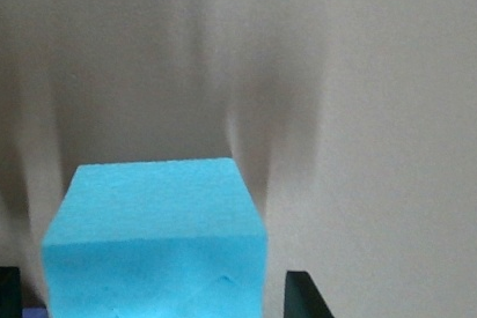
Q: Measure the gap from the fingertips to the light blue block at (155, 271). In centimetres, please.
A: 5.7 cm
